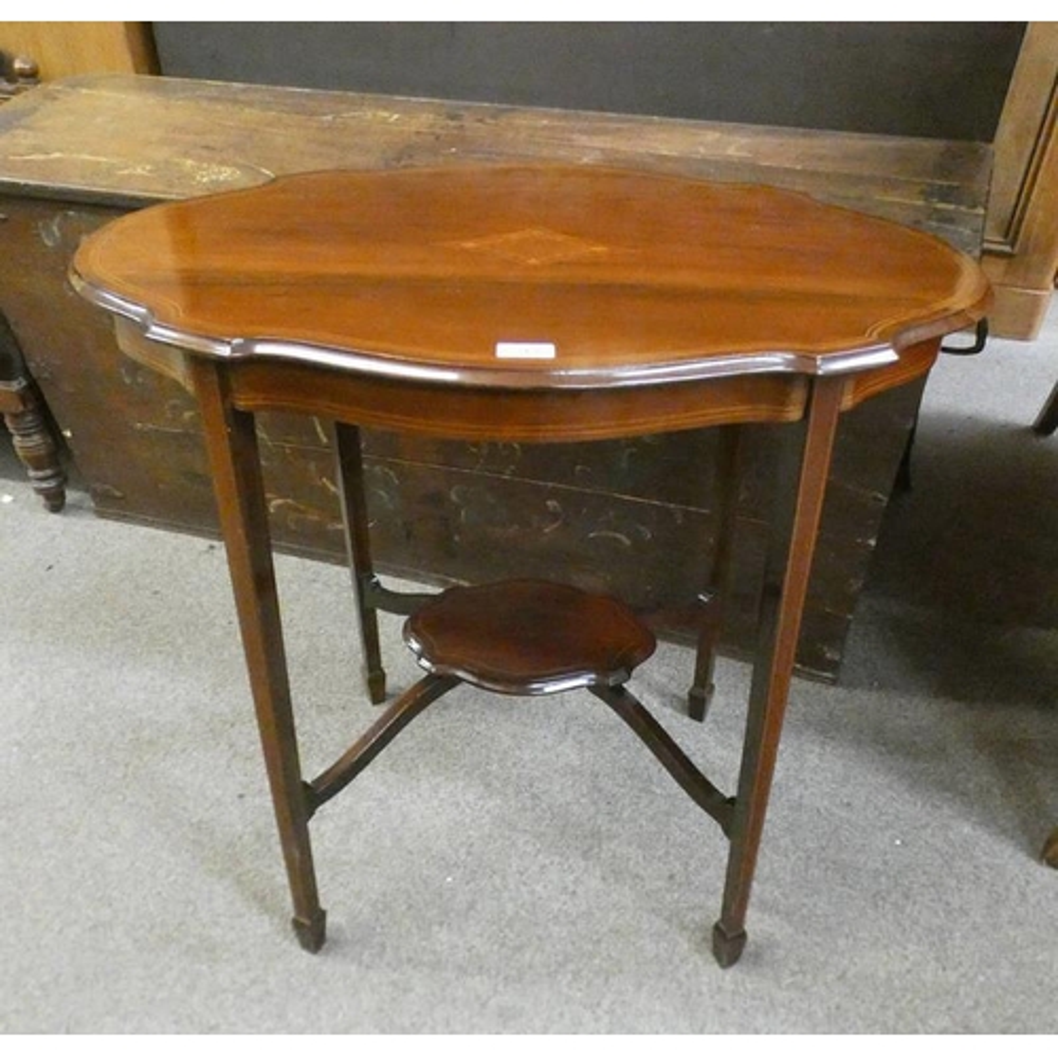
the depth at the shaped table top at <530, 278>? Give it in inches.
51.8
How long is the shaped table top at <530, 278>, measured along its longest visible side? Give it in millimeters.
790
